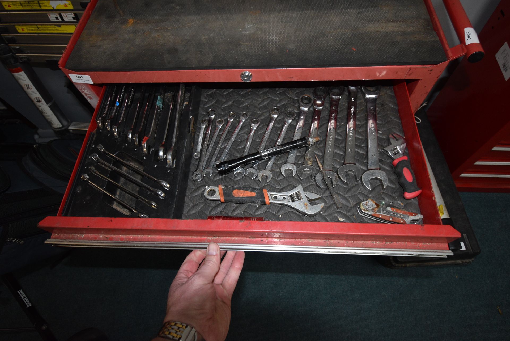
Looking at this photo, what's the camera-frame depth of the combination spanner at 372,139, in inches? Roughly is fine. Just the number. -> 25
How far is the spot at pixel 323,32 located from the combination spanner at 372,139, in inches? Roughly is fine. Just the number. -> 8
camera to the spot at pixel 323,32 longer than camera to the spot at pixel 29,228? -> No
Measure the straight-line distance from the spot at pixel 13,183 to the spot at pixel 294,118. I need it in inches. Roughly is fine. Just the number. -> 25
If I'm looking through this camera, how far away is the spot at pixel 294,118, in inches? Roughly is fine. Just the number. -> 27
